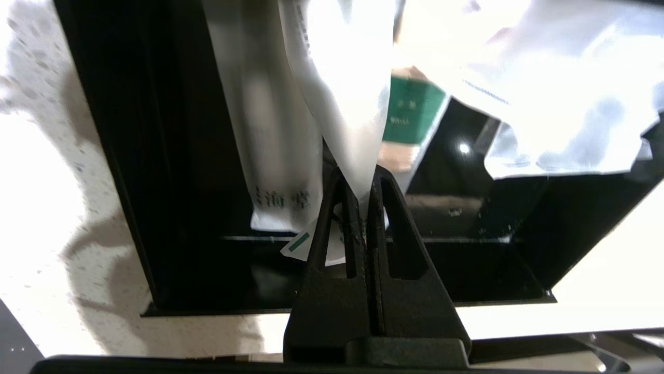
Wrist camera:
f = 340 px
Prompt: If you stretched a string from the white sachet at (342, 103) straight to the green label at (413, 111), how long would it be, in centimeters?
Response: roughly 5.0 cm

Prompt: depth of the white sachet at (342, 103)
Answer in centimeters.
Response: Its depth is about 9.6 cm.

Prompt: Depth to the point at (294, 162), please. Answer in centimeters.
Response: It's about 13.4 cm away.

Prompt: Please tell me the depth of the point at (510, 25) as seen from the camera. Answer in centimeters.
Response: I'd estimate 10.4 cm.

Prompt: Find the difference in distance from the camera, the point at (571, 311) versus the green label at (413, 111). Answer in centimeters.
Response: The gap is 16.4 cm.

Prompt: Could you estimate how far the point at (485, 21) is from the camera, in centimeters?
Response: The point at (485, 21) sits about 10.4 cm away.

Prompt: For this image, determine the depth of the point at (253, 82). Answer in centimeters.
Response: About 11.6 cm from the camera.

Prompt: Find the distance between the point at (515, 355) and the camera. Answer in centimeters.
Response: Roughly 43.8 cm.

